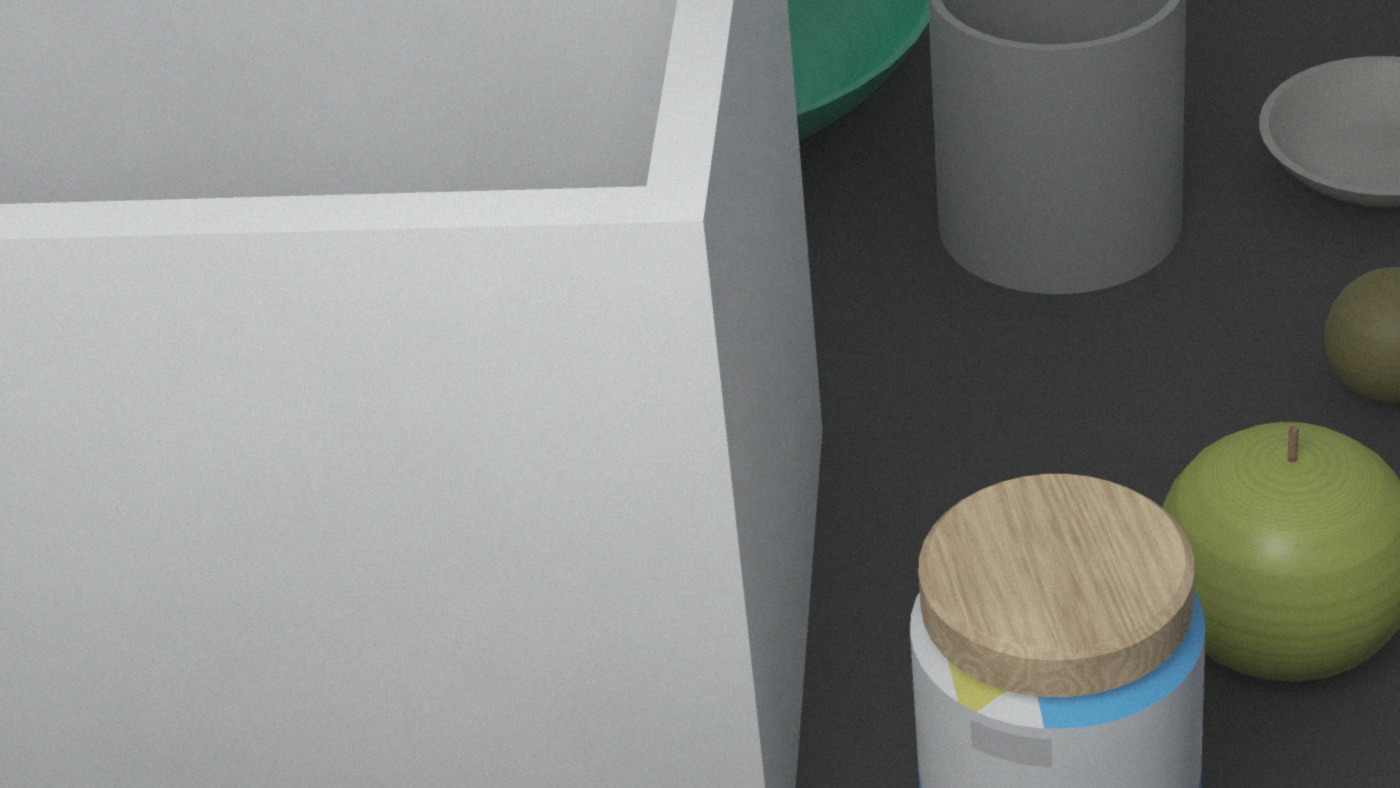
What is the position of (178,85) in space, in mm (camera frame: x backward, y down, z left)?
(-783, -84, 142)

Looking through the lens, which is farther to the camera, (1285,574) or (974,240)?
(974,240)

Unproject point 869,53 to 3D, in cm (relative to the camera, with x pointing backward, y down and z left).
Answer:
(-98.9, -11.7, -5.8)

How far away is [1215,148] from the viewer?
3.123ft

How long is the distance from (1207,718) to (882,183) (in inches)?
10.41

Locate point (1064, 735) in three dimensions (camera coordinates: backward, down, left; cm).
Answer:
(-62.1, 7.4, -7.9)

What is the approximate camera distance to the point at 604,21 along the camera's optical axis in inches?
29.88

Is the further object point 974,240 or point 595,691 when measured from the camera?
point 974,240

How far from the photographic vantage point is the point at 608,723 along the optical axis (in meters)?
0.66

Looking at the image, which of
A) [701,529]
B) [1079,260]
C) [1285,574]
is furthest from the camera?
[1079,260]

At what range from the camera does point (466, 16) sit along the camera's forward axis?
2.498 feet

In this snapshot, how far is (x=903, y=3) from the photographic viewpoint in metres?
0.99

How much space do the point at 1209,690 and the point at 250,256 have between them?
306mm

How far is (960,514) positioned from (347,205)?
15.9 centimetres

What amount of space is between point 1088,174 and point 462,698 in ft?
1.00

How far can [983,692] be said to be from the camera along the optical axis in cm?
62.6

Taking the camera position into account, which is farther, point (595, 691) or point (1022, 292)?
point (1022, 292)

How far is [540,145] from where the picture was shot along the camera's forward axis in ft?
2.58

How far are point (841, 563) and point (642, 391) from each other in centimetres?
22.8

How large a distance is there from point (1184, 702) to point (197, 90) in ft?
1.06

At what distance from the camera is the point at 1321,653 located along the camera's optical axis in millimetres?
728

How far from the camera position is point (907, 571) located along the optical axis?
0.81 metres

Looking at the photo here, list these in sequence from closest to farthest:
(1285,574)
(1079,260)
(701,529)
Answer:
1. (701,529)
2. (1285,574)
3. (1079,260)
